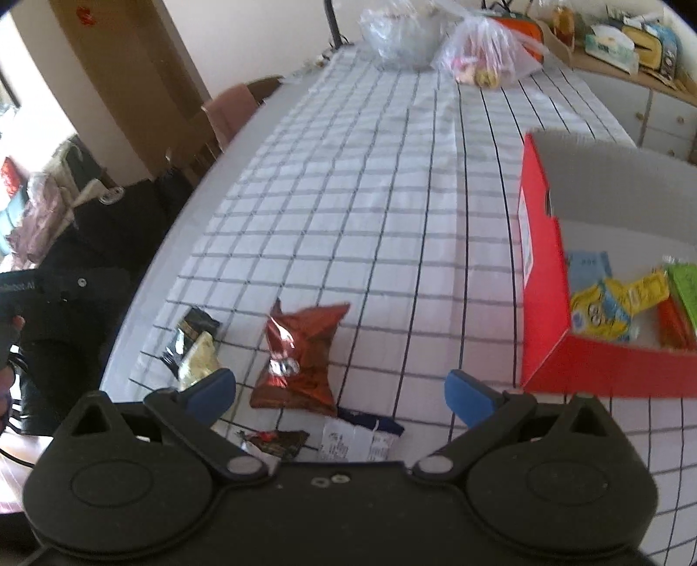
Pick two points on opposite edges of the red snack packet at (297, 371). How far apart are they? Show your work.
Real span ~ 8.3 cm
Edge pixels: (293, 408), (305, 308)
Span in the image = sqrt((305 - 293)**2 + (408 - 308)**2) = 101 px
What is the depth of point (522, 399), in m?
0.08
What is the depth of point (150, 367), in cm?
33.0
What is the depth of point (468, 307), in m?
0.28
